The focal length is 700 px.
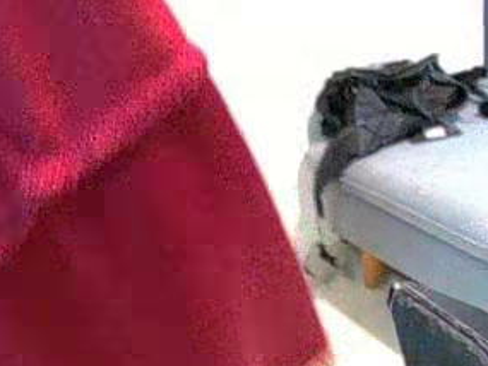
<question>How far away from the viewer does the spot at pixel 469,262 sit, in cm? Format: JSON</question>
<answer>{"result_cm": 106.3}</answer>
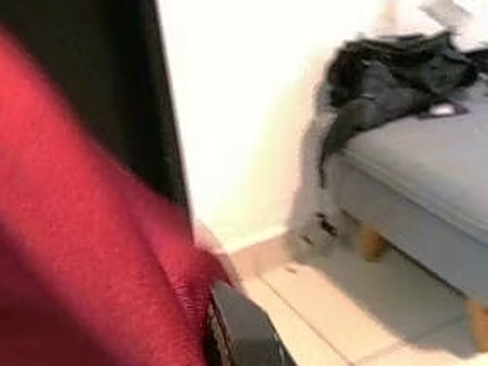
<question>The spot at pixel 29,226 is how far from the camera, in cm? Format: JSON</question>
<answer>{"result_cm": 7.7}</answer>
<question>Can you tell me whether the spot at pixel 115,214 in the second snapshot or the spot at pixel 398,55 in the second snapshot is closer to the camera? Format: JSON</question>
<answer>{"result": "spot at pixel 115,214 in the second snapshot"}</answer>
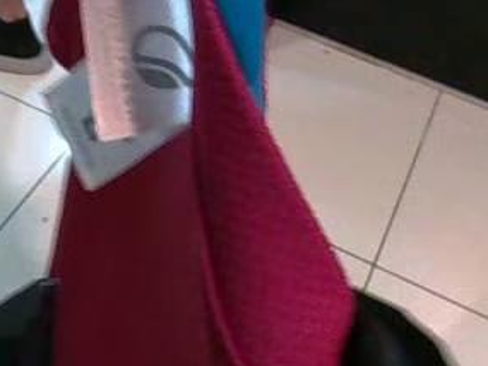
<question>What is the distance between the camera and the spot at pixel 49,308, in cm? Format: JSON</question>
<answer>{"result_cm": 8.6}</answer>
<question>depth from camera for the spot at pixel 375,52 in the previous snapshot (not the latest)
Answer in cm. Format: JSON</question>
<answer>{"result_cm": 132.6}</answer>
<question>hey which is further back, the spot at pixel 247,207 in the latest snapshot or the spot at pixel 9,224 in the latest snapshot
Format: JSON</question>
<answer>{"result": "spot at pixel 9,224 in the latest snapshot"}</answer>
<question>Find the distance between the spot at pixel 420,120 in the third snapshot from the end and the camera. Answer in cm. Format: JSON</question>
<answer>{"result_cm": 119.4}</answer>
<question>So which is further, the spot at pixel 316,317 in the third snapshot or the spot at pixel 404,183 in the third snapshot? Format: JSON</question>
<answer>{"result": "spot at pixel 404,183 in the third snapshot"}</answer>
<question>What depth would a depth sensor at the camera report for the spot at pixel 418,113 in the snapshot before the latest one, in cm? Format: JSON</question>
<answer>{"result_cm": 130.4}</answer>
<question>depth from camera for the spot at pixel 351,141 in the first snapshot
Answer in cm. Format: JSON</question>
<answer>{"result_cm": 117.7}</answer>
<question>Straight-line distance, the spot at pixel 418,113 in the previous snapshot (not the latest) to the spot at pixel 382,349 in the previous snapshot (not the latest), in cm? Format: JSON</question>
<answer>{"result_cm": 42.9}</answer>
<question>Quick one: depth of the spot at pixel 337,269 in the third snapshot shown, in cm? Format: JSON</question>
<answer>{"result_cm": 8.5}</answer>
